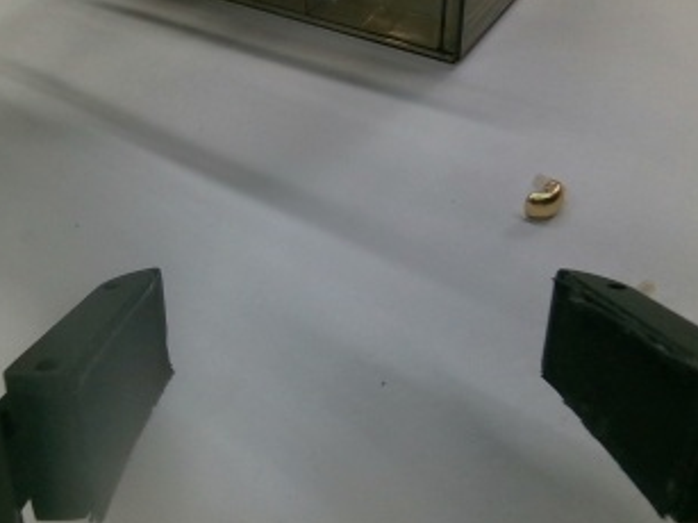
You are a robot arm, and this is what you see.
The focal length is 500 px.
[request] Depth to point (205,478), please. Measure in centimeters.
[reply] 12.7 cm
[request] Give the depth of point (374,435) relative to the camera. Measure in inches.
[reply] 5.1 in
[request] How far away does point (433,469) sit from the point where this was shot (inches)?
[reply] 4.9 in
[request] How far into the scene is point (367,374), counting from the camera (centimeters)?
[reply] 13.9 cm
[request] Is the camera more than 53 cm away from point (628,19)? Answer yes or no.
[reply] No
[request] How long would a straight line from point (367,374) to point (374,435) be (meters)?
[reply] 0.017 m
